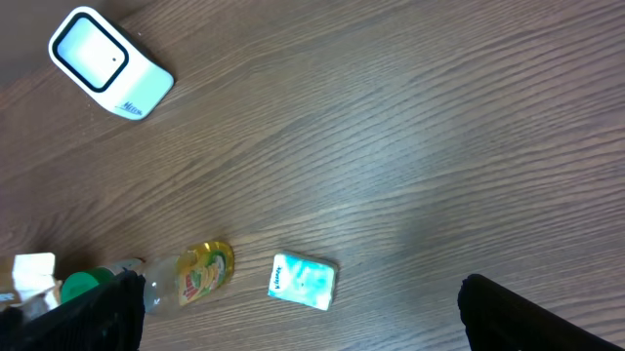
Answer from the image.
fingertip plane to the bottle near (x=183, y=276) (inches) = 6.9
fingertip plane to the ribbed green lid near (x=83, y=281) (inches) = 8.5
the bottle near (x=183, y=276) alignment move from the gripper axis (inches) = left by 5.1; down by 6.2
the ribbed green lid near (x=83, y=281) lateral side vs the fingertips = left
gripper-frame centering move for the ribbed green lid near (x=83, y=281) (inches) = left by 10.8; down by 8.0
